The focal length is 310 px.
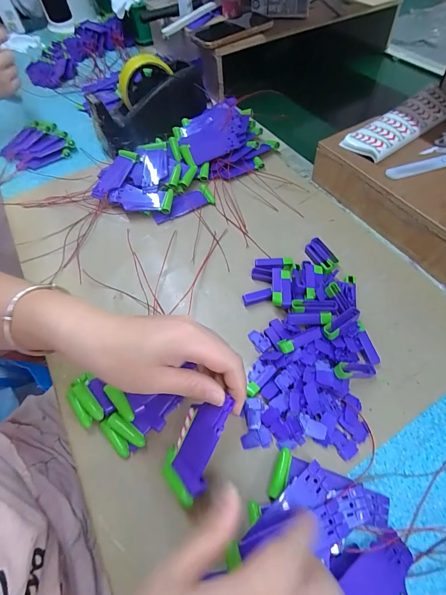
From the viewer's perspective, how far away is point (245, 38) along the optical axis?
512 millimetres

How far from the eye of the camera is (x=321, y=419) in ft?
0.895

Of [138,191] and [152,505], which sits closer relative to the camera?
[152,505]

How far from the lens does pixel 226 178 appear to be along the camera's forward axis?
1.500 feet

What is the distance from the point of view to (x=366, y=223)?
0.397 metres

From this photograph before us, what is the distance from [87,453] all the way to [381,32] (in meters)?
0.932

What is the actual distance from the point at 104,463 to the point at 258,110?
0.555m

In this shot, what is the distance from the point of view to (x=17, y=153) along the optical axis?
0.528m

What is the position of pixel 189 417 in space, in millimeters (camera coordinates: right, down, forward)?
(-27, 98, 256)

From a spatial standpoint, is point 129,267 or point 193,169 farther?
point 193,169

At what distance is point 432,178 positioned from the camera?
0.344 metres

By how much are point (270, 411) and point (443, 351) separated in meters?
0.185

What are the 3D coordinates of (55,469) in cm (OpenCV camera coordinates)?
(-19.7, 20.2, 37.5)

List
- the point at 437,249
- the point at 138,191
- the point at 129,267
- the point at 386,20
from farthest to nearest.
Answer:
the point at 386,20 > the point at 138,191 > the point at 129,267 > the point at 437,249

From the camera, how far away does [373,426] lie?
0.272m

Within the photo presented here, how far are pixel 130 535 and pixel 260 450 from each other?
12.0cm

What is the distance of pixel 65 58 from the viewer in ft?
2.190

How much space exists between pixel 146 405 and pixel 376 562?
0.675 feet

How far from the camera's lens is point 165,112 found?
55.2cm

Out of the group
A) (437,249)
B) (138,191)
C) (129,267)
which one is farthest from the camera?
(138,191)

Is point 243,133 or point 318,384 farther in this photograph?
point 243,133

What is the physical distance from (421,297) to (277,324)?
0.165m

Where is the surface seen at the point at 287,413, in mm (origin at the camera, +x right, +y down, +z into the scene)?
(58, 104, 276)
